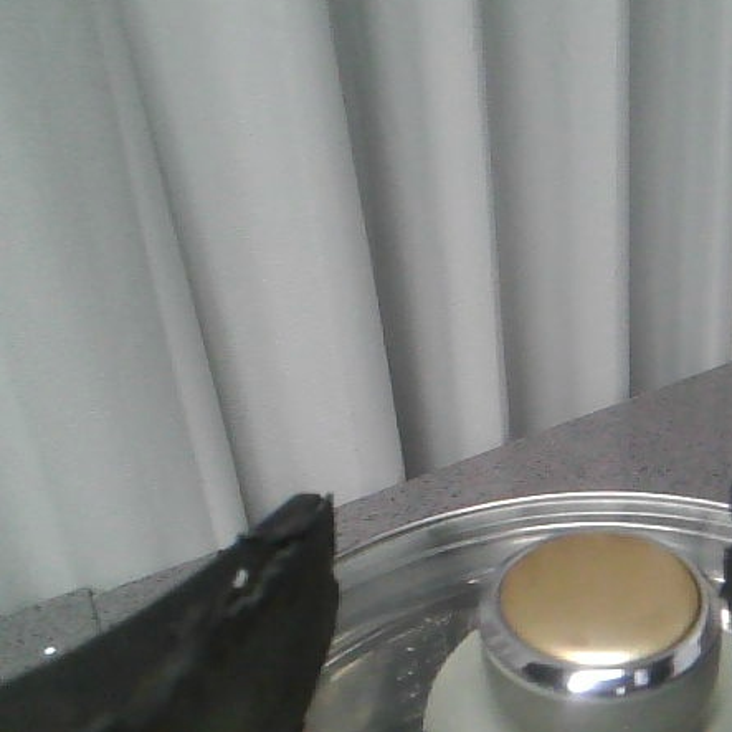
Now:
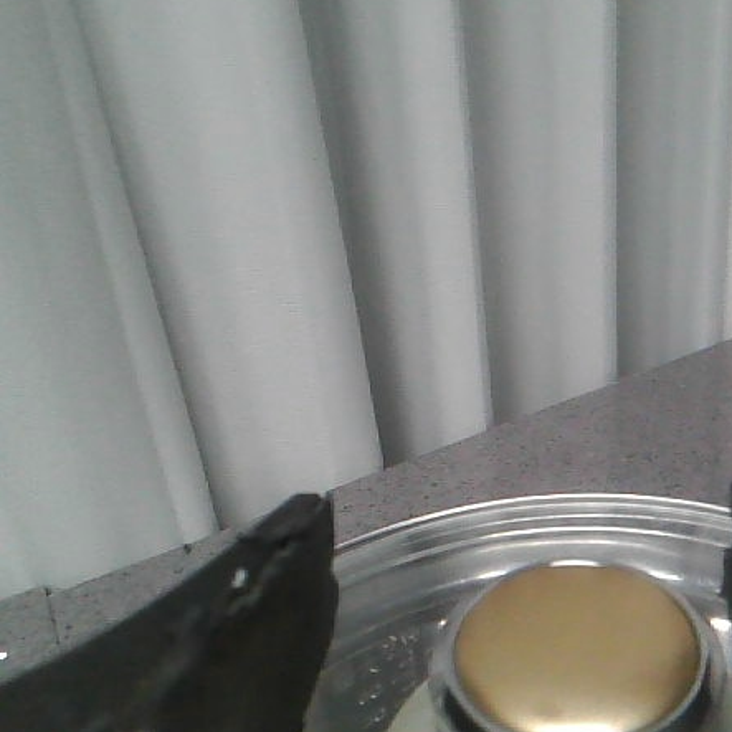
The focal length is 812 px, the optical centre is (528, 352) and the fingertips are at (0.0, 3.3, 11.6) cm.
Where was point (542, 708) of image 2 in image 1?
[573, 639]
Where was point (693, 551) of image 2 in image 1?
[701, 545]
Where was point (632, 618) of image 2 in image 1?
[647, 572]
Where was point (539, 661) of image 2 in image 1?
[570, 604]
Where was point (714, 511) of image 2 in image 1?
[721, 508]
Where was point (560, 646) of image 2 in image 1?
[587, 592]
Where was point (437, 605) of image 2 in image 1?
[467, 591]
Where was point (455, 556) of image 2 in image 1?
[478, 549]
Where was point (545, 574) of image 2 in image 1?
[572, 539]
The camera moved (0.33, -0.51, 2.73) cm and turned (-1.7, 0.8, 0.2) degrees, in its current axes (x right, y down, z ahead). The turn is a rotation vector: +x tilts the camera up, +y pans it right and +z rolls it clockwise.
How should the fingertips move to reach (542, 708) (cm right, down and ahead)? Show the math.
In image 1: (573, 639)
Lens distortion: small
With the camera's turn undone = (573, 639) rotated by (1.7, -0.8, -0.2) degrees = (562, 612)
Parallax in y = 612 − 708 = -96 px
Pixels from centre = 612 − 352 = 260 px
Depth = (focal length × move down − pixels from centre × move ahead) / parallax = (812 × (-0.51) − 260 × 2.73) / (-96) = (-414.12 − 709.8) / (-96) = -1123.92 / (-96) = 11.7 cm
Right of the camera = (x − centre x) × depth / focal length = (542 − 528) × 11.7 / 812 = 0.2 cm
Down from the camera = (y − centre y) × depth / focal length = (708 − 352) × 11.7 / 812 = 5.1 cm
Offset = (right, down, depth) − fingertips = (0.2, 5.1, 11.7) − (0.0, 3.3, 11.6) = (0.2, 1.8, 0.1) cm
Would closing now pinch that exact spot? maybe
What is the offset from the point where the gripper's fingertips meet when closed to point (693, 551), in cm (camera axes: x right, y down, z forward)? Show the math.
In image 1: (701, 545)
Lens distortion: small
With the camera's turn undone = (701, 545) rotated by (1.7, -0.8, -0.2) degrees = (689, 519)
Parallax in y = 519 − 551 = -32 px
Pixels from centre = 519 − 352 = 167 px
Depth = (focal length × move down − pixels from centre × move ahead) / parallax = (812 × (-0.51) − 167 × 2.73) / (-32) = (-414.12 − 455.91) / (-32) = -870.03 / (-32) = 27.2 cm
Right of the camera = (x − centre x) × depth / focal length = (693 − 528) × 27.2 / 812 = 5.5 cm
Down from the camera = (y − centre y) × depth / focal length = (551 − 352) × 27.2 / 812 = 6.7 cm
Offset = (right, down, depth) − fingertips = (5.5, 6.7, 27.2) − (0.0, 3.3, 11.6) = (5.5, 3.4, 15.6) cm
Would closing now pinch that exact spot? no
